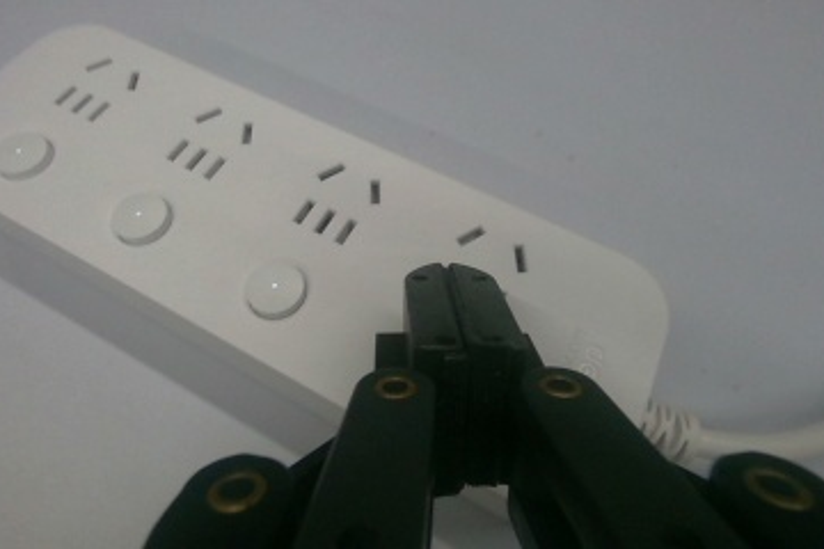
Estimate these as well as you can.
Input: To bring the round button @ [275, 291] to the middle of the view, should the image content be dragged left or right? Answer in JSON.
Output: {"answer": "right"}
Input: Would the centre of the photo get closer to the power strip if the power strip were nudged slightly leftward? Answer in JSON.
Output: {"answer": "no"}
Input: Sorting detections by x descending, would the round button @ [275, 291] come after or before an object sitting exactly at the image centre? Answer in JSON.
Output: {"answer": "after"}
